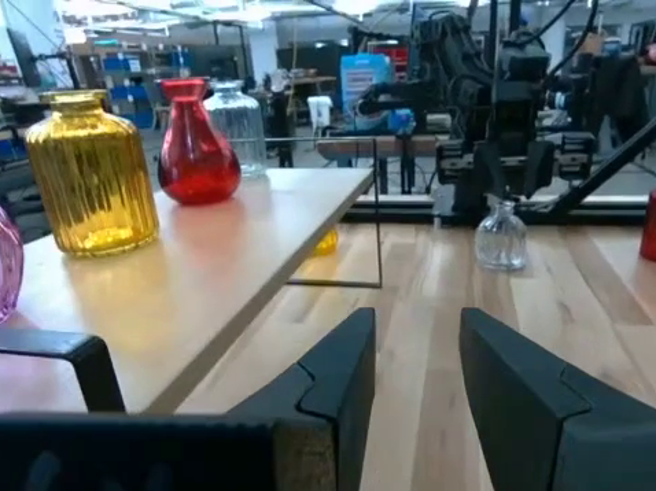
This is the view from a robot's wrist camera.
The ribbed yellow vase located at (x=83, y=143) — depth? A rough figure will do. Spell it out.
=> Twenty-five centimetres.
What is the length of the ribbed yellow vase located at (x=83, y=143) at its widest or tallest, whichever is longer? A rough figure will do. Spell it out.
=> Nine centimetres.
